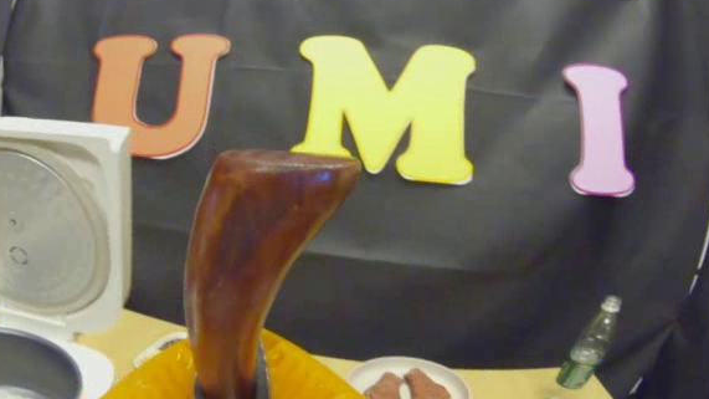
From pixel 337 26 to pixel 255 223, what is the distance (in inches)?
30.51

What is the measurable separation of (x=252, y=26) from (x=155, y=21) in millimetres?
222

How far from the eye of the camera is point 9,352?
0.815 ft

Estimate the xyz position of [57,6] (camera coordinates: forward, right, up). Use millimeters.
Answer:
(653, -672, 539)

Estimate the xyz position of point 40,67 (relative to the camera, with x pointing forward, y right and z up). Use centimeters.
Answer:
(65.3, -69.3, 34.8)

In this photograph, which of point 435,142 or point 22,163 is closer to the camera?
point 22,163

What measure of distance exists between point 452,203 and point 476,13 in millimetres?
451

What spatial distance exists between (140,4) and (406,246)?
0.818m

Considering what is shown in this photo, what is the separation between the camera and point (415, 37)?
0.746 m

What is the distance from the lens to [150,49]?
71.0 cm

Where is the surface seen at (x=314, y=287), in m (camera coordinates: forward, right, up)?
(0.745, -0.069, -0.190)

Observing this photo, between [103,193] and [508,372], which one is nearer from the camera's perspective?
[103,193]

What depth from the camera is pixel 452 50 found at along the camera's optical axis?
749 mm

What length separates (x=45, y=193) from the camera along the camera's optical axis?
0.243m

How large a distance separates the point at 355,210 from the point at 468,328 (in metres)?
0.374

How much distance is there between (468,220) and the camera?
0.759m

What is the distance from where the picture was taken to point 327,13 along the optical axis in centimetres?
73.8

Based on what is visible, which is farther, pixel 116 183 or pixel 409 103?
pixel 409 103

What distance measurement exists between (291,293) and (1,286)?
1.760ft

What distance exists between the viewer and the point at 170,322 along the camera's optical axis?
731mm

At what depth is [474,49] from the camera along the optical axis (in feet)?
2.468
